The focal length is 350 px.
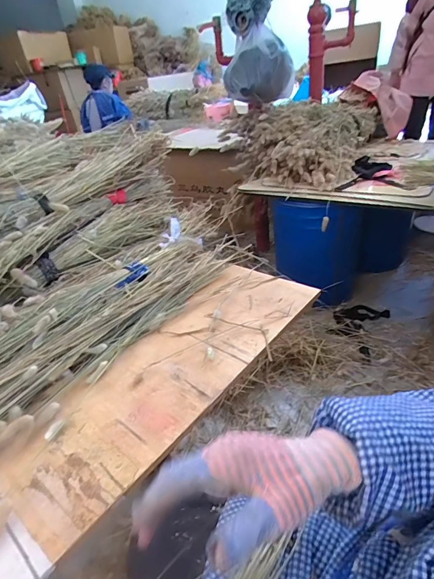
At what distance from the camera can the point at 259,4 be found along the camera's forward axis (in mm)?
1465

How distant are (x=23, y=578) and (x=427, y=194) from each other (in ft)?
4.07

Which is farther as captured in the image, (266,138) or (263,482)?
(266,138)

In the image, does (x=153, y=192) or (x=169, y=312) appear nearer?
(x=169, y=312)

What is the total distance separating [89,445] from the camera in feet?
1.44

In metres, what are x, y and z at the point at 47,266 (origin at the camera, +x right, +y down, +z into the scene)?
(-0.330, -0.045, 0.685)

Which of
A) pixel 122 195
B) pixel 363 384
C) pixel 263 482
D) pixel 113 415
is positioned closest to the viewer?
pixel 263 482

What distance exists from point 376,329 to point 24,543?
4.258 ft

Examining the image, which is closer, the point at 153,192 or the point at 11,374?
the point at 11,374

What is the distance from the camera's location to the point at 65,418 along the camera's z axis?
1.550 ft

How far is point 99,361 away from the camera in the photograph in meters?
0.54

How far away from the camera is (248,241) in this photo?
2303mm

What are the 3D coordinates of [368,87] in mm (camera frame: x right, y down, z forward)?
(851, -1139, 1983)

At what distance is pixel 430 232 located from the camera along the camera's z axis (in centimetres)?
183.8

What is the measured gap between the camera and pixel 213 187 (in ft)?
7.56

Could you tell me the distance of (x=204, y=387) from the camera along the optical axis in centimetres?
49.9

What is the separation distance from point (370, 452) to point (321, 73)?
231.5 centimetres

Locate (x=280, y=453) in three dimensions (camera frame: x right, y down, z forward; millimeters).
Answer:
(47, 122, 262)

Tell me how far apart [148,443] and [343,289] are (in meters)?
1.26

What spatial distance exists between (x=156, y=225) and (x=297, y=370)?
69.3 cm

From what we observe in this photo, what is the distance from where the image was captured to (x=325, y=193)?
4.156 ft

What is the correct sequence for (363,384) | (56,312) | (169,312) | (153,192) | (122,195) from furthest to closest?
(363,384), (153,192), (122,195), (169,312), (56,312)

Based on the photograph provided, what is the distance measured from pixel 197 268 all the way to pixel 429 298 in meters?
1.22
